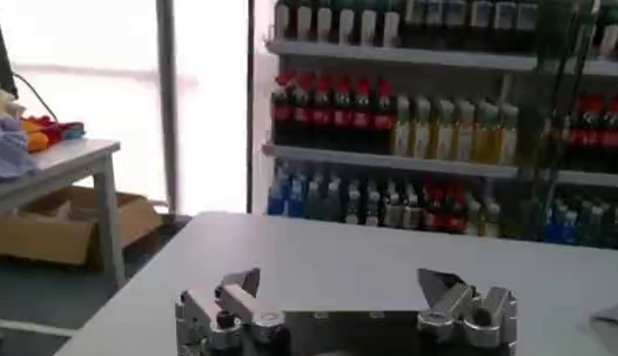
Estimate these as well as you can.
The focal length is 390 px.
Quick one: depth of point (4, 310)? 156.5 centimetres.
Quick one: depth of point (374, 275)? 49.4 centimetres.
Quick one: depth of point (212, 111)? 206.1 centimetres.
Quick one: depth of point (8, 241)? 185.5 centimetres.
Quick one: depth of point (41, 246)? 182.7 centimetres.
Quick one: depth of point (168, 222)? 226.3 centimetres.
